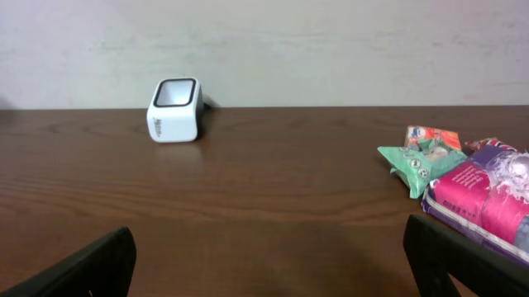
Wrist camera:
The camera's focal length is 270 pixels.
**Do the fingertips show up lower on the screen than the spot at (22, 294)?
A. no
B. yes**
A

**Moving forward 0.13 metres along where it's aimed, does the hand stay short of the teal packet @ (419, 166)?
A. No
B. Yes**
B

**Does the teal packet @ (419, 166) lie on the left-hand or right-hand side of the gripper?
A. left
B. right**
B

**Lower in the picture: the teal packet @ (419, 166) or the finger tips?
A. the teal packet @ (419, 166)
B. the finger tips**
B

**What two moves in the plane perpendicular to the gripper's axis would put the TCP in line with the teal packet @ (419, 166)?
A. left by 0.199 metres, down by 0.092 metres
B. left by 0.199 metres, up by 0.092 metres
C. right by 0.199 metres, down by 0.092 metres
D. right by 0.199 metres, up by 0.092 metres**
C

